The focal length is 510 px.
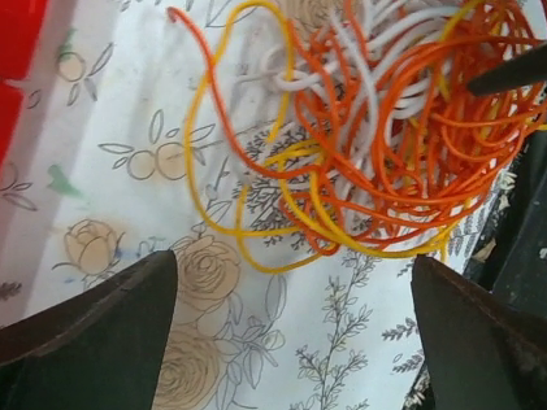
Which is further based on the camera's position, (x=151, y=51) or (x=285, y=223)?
(x=285, y=223)

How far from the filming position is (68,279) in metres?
0.17

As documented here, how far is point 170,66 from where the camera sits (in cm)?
16.5

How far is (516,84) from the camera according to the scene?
118 millimetres

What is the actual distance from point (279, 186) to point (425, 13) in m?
0.08

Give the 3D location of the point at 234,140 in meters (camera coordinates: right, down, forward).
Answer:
(-0.013, -0.022, 0.174)

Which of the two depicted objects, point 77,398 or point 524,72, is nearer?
point 77,398

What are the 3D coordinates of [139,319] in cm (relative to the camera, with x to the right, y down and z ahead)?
(-3.0, 2.6, 11.8)

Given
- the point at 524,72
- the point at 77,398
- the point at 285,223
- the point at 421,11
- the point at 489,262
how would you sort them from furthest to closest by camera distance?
1. the point at 489,262
2. the point at 285,223
3. the point at 421,11
4. the point at 524,72
5. the point at 77,398

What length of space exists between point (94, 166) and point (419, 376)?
0.607 feet

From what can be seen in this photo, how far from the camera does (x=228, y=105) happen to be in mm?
174

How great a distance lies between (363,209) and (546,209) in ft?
0.45

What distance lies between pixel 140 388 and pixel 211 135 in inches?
3.43

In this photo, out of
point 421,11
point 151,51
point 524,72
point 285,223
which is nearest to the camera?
point 524,72

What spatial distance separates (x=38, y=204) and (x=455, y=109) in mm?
131

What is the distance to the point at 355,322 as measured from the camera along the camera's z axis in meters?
0.21

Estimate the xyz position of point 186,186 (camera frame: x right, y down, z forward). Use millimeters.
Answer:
(-30, -6, 176)

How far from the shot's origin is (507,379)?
0.08 metres

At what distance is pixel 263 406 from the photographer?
0.21 m

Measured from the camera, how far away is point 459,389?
10.5cm

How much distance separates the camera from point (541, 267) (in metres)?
0.25

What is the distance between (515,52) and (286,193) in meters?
0.08
